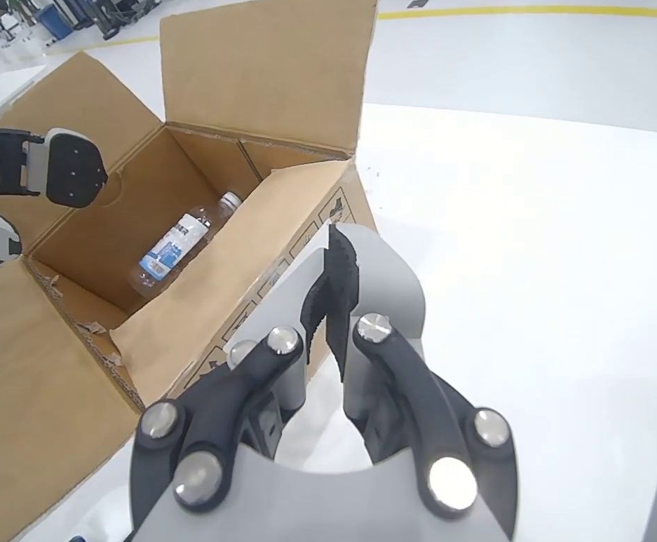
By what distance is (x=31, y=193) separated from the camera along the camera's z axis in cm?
24.7

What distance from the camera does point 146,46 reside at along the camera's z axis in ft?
10.511

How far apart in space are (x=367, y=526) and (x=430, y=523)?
0.010m

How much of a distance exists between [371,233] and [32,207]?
0.427 meters

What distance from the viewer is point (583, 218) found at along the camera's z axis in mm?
342

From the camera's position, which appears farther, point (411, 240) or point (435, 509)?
point (411, 240)

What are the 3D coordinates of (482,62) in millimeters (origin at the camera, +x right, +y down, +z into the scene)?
(729, -995, 1504)

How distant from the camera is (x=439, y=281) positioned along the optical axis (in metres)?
0.360

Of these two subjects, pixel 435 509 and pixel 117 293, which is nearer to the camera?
pixel 435 509

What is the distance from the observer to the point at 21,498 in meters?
0.170

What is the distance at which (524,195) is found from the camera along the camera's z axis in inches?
14.87

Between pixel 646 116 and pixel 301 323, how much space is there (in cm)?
161.5

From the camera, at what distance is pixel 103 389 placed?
213 millimetres

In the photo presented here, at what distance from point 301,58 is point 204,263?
0.185 m

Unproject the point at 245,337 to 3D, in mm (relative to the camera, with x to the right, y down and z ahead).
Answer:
(-23, 18, 90)

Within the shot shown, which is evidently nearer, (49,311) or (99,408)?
(99,408)

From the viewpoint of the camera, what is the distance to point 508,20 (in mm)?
1615

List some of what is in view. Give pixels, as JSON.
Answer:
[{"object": "clear bottle", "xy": [180, 241]}]
